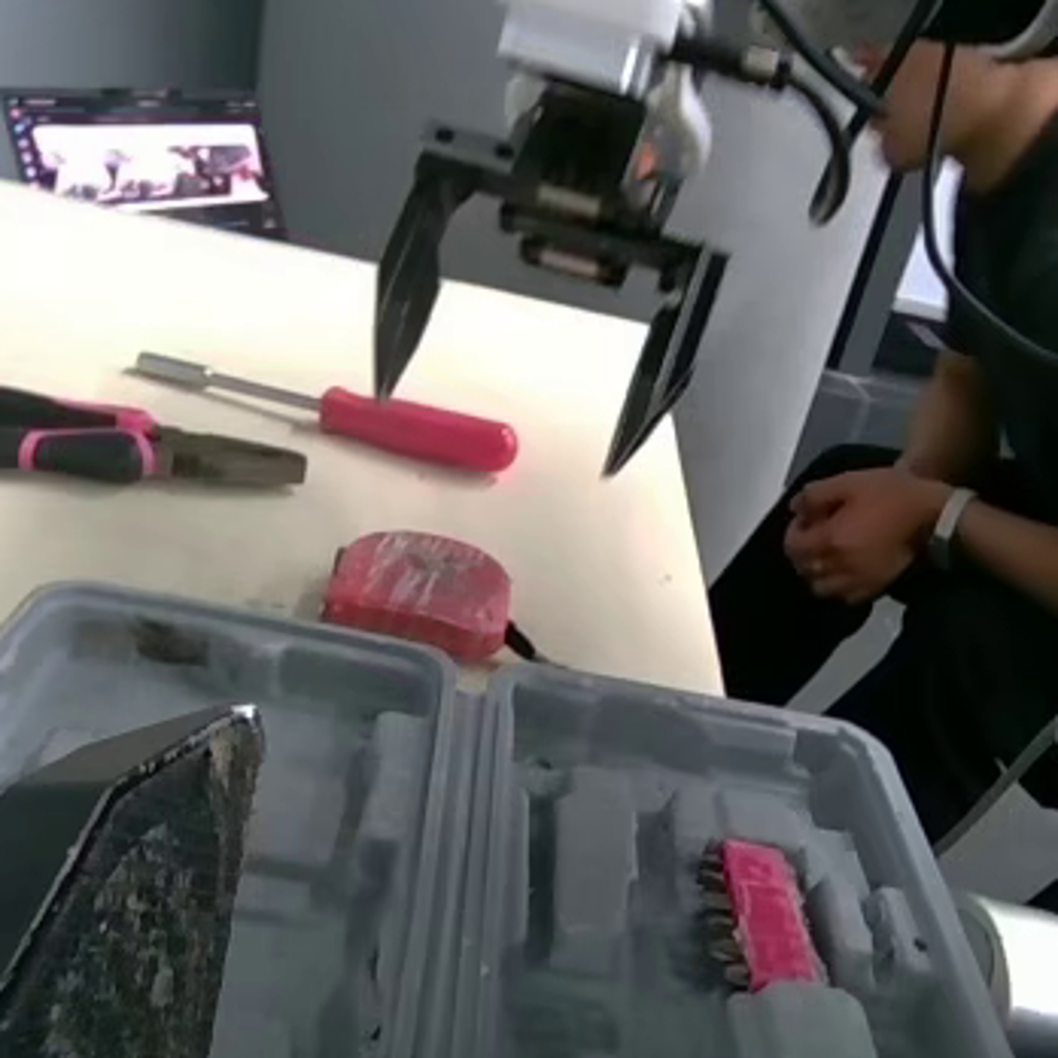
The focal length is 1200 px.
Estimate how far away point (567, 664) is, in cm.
37.7
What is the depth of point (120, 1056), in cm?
7.0
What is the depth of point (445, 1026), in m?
0.228
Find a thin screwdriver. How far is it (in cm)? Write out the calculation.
Position in the image: (442, 436)
Endpoints: (136, 371), (514, 452)
Span in the image = √((514 − 136)² + (452 − 371)²) = 387 px
True span ≈ 16.8 cm
Distance = focal length × true span / span in the image = 1200 × 16.8 / 387 = 52.1 cm
